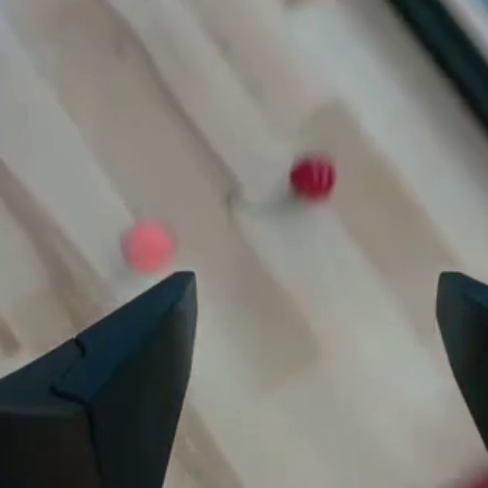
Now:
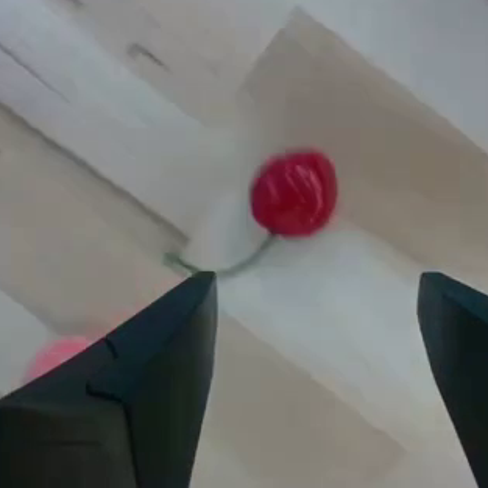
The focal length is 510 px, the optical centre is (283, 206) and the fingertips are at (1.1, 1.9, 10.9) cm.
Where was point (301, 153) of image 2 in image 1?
[325, 161]
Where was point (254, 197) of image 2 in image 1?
[296, 169]
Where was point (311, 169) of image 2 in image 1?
[329, 164]
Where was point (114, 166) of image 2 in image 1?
[216, 135]
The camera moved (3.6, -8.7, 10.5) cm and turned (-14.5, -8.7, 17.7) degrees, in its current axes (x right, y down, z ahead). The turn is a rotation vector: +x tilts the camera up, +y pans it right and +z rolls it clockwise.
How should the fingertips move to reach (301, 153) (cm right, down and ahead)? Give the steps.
Match in image 1: (325, 161)
Lens distortion: small
Corrected for the turn = (325, 161) rotated by (14.5, 8.7, -17.7) degrees = (370, 0)
Disparity in y = 0 - 153 = -153 px
Pixels from centre = 0 - 206 = -206 px
Depth = (focal length * move down - pixels from centre * move ahead) / disparity = (510 * (-8.7) - (-206) * 10.5) / (-153) = (-4437 - (-2163)) / (-153) = -2274 / (-153) = 14.9 cm
Right of the camera = (x - centre x) * depth / focal length = (301 - 283) * 14.9 / 510 = 0.5 cm
Down from the camera = (y - centre y) * depth / focal length = (153 - 206) * 14.9 / 510 = -1.5 cm
From the fingertips = (right, down, depth) - fingertips = (0.5, -1.5, 14.9) - (1.1, 1.9, 10.9) = (-0.6, -3.4, 4.0) cm
Between the fingers? no
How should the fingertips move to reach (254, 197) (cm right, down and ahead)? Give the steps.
Match in image 1: (296, 169)
Lens distortion: small
Corrected for the turn = (296, 169) rotated by (14.5, 8.7, -17.7) degrees = (343, 19)
Disparity in y = 19 - 197 = -178 px
Pixels from centre = 19 - 206 = -187 px
Depth = (focal length * move down - pixels from centre * move ahead) / disparity = (510 * (-8.7) - (-187) * 10.5) / (-178) = (-4437 - (-1963.5)) / (-178) = -2473.5 / (-178) = 13.9 cm
Right of the camera = (x - centre x) * depth / focal length = (254 - 283) * 13.9 / 510 = -0.8 cm
Down from the camera = (y - centre y) * depth / focal length = (197 - 206) * 13.9 / 510 = -0.2 cm
From the fingertips = (right, down, depth) - fingertips = (-0.8, -0.2, 13.9) - (1.1, 1.9, 10.9) = (-1.9, -2.1, 3.0) cm
Between the fingers? no
